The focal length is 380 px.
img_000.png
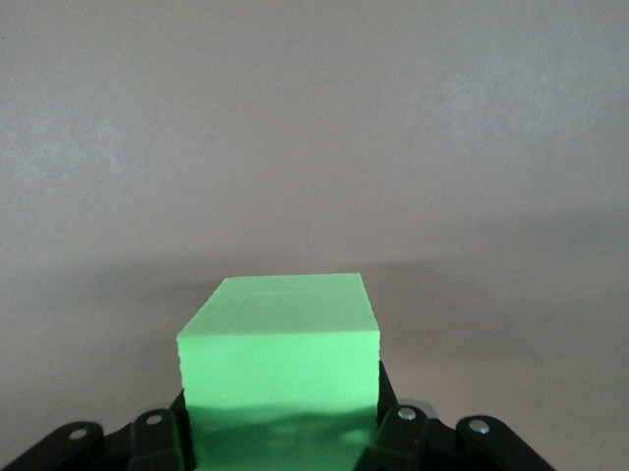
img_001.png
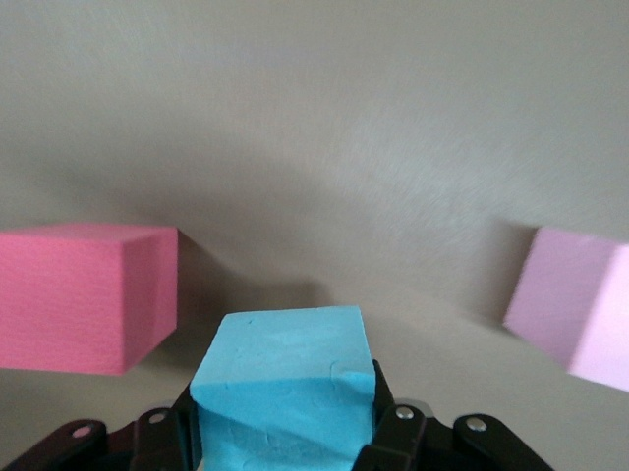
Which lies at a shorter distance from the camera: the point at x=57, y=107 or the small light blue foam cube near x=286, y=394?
small light blue foam cube near x=286, y=394
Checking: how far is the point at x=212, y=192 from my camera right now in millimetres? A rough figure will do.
210
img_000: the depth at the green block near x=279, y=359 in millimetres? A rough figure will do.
114
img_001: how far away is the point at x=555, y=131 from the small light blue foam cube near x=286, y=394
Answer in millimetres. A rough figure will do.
193
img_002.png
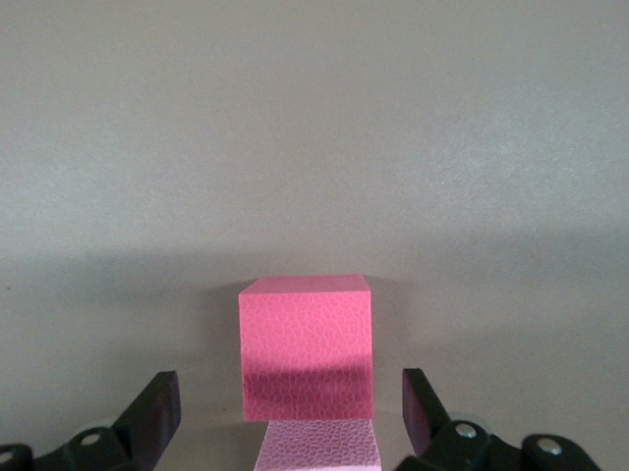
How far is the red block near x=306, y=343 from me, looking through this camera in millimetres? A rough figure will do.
168
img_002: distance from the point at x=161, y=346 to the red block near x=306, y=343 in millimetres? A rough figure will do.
115
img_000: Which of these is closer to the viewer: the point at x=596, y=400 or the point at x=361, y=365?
point at x=361, y=365
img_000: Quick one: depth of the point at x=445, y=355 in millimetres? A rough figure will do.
274
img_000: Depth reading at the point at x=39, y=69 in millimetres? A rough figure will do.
258
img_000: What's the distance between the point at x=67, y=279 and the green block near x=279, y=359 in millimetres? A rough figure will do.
238
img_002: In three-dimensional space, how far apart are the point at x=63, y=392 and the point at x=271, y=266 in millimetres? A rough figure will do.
155
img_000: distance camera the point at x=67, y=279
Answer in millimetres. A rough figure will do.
278
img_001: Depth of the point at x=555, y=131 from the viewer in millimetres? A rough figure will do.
201
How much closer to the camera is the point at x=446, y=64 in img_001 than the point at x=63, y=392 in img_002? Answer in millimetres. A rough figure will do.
40
